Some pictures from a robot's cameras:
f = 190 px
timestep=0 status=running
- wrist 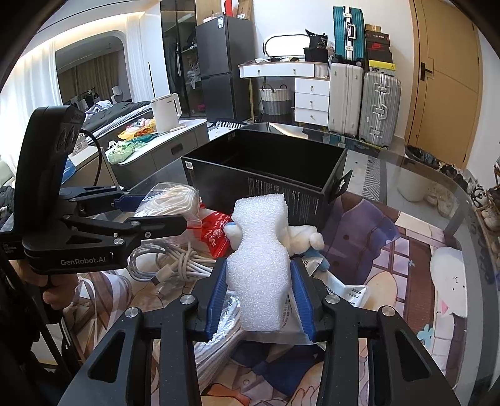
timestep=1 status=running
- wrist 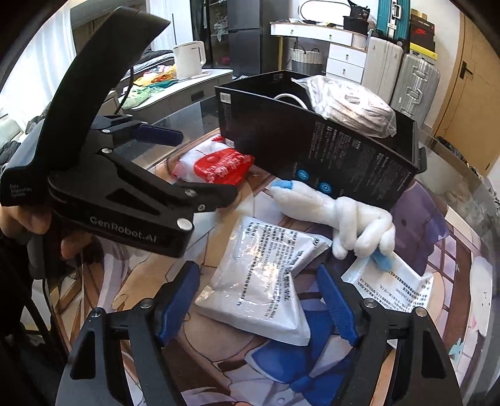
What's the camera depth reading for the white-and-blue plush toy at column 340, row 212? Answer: about 4.0 inches
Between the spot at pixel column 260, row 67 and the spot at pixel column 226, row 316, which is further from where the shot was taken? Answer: the spot at pixel column 260, row 67
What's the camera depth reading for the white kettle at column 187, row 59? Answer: about 27.0 inches
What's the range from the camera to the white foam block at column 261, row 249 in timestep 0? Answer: about 4.5 inches
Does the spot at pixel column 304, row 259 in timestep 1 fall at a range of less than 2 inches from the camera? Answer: nope
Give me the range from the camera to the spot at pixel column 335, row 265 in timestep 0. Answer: about 7.0 inches
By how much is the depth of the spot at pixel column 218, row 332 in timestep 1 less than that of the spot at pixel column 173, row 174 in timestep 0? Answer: 9.9 inches
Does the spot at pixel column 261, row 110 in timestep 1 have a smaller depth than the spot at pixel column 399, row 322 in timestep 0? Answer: nope
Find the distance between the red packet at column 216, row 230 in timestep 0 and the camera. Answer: about 7.4 inches
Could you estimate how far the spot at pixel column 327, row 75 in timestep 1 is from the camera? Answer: about 53.1 inches
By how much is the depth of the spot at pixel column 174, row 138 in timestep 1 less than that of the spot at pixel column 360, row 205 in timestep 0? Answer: 2.9 inches
